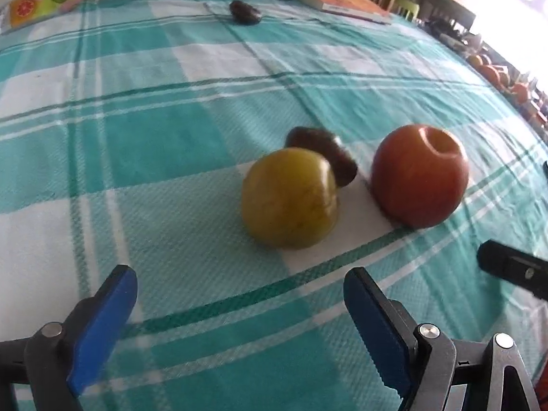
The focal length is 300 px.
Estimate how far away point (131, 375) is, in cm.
10.0
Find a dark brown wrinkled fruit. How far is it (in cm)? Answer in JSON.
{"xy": [314, 139], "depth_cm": 15.3}
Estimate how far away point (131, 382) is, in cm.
9.8
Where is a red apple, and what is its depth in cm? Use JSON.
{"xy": [421, 167], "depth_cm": 14.0}
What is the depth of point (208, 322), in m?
0.12
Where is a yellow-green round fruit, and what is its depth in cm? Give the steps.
Position in the image: (288, 189)
Opposite edges: (289, 148), (289, 248)
Span in the image = 248 − 148 = 100 px
Actual span ≈ 4.5 cm
Depth = focal length × actual span / span in the image = 300 × 4.5 / 100 = 13.5 cm
